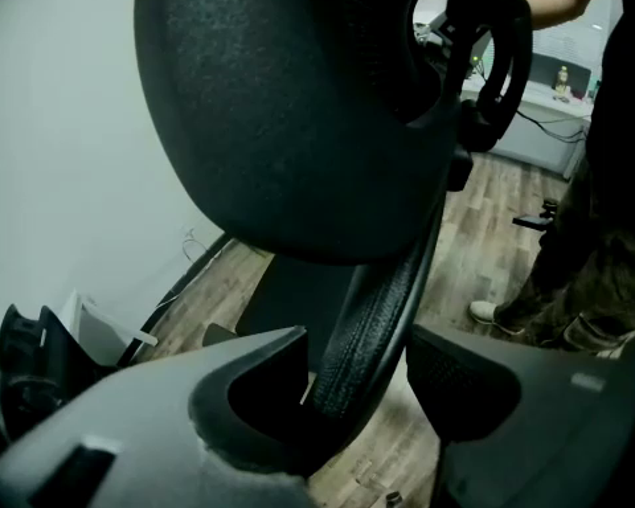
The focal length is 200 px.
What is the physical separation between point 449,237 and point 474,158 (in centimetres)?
107.2

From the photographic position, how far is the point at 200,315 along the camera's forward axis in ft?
4.742

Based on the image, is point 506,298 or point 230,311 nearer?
point 506,298

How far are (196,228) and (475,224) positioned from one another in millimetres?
2091

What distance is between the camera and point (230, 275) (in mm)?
1549

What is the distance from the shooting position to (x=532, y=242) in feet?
2.803

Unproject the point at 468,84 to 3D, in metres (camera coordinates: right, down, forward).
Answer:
(0.983, -1.152, 0.813)

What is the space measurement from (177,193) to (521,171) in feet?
9.491

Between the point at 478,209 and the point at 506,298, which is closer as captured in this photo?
the point at 506,298

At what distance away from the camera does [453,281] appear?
97.6 centimetres

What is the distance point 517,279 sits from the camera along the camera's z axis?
2.651 feet

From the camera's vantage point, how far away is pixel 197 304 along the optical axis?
1508 millimetres

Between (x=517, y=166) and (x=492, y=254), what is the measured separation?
46.14 inches

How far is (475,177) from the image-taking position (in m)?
1.286

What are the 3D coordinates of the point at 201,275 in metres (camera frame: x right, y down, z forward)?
(-0.996, 0.199, 1.666)

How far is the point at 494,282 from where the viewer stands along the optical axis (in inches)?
34.24

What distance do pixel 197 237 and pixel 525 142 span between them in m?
3.038

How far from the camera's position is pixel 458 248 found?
1062 millimetres

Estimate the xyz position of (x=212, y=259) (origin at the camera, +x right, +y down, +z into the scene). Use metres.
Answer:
(-0.922, 0.064, 1.715)

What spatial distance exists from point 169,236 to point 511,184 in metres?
2.788
